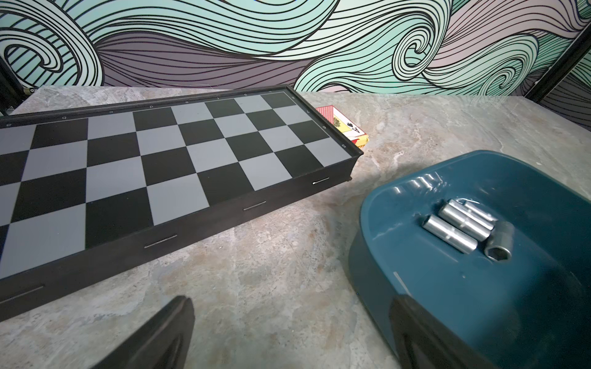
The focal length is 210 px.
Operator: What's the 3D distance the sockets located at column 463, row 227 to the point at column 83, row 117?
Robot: 17.0 in
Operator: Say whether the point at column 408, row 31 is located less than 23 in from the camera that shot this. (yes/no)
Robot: yes
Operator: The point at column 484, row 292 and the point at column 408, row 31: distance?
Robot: 18.1 in
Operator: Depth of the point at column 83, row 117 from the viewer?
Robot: 8.7 in
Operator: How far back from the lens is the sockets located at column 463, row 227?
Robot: 9.3 in
